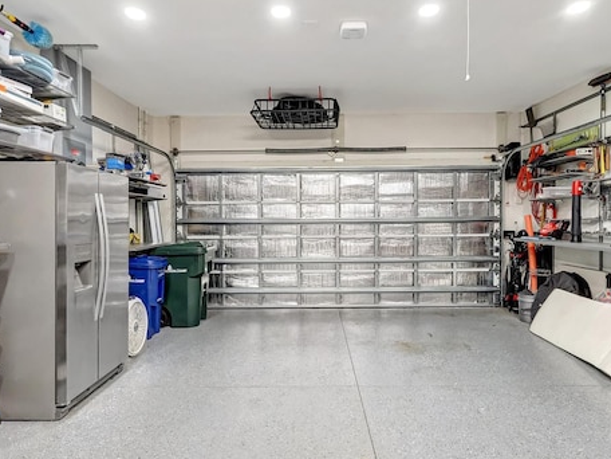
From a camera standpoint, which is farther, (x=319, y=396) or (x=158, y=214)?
(x=158, y=214)

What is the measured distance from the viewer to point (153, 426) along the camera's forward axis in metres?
2.46

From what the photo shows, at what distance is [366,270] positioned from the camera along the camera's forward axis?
573 cm

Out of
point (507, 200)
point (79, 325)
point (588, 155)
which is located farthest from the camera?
point (507, 200)

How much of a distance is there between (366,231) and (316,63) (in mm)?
2732

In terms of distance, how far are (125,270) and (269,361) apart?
1.54m

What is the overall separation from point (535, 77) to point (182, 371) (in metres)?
4.79

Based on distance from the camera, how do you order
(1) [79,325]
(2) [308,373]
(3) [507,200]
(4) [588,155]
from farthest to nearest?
(3) [507,200] → (4) [588,155] → (2) [308,373] → (1) [79,325]

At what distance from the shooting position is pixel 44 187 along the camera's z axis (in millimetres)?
2476

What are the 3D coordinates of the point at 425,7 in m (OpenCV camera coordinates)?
(0.89, -1.64, 2.68)

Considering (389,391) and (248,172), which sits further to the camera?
(248,172)

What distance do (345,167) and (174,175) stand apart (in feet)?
8.57

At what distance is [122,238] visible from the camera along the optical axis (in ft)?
10.8

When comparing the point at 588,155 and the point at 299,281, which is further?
the point at 299,281

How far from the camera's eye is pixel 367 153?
5.67 metres

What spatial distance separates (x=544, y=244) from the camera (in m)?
4.67

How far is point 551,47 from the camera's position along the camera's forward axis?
11.0 ft

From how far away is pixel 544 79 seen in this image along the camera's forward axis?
164 inches

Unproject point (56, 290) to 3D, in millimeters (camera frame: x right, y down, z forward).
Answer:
(-1631, 397, 2520)

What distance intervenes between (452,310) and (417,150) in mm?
2435

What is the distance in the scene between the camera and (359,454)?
2.11 m

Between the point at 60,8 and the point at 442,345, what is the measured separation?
446cm

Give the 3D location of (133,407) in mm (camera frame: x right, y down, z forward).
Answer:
(-1213, 1251, 2715)
